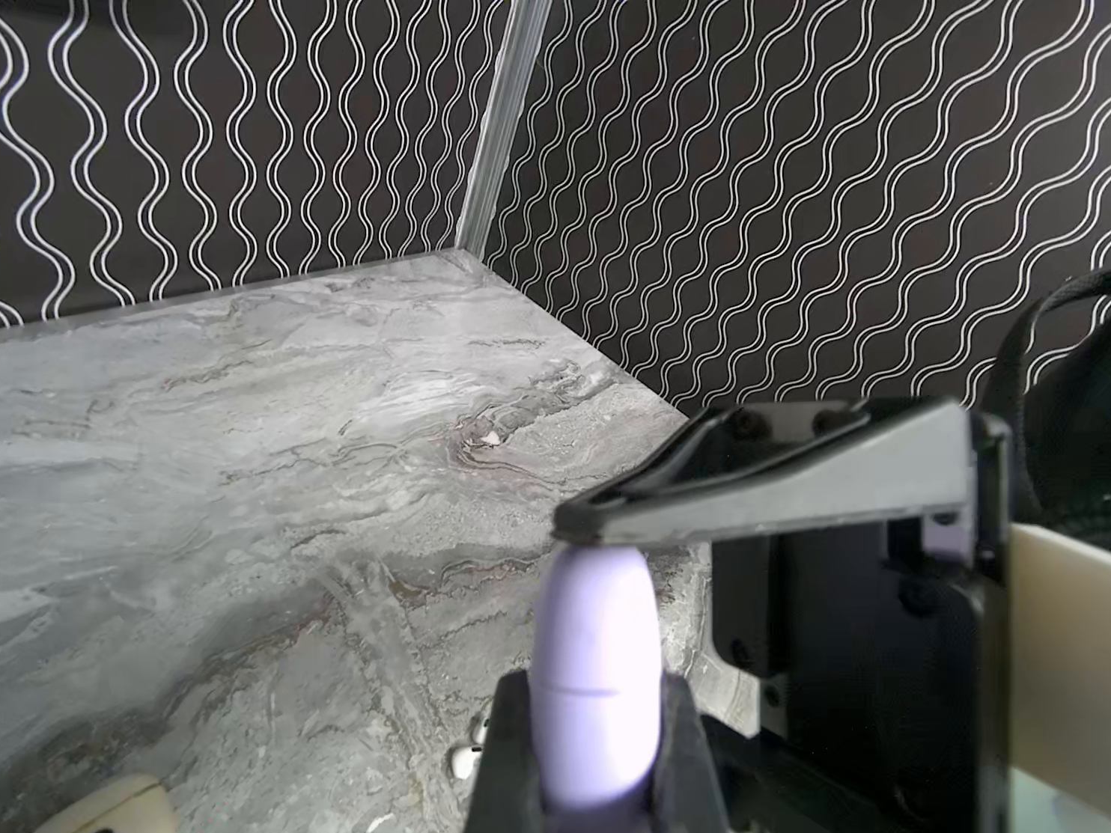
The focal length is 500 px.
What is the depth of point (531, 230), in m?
0.853
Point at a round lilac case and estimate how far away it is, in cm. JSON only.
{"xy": [594, 678], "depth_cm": 7.1}
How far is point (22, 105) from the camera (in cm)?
37.8
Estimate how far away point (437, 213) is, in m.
0.819
